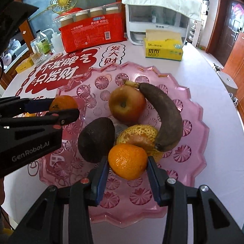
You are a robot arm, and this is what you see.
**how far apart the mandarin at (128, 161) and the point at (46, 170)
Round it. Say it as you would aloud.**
twelve centimetres

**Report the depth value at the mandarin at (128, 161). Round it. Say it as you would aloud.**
nine centimetres

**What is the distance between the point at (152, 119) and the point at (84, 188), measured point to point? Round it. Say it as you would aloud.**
seventeen centimetres

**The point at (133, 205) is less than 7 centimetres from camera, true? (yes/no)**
no

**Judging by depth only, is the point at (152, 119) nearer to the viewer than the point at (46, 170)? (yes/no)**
no

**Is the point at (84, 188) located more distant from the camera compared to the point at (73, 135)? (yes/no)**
no

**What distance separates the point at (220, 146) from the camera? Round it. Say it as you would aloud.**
eighteen centimetres

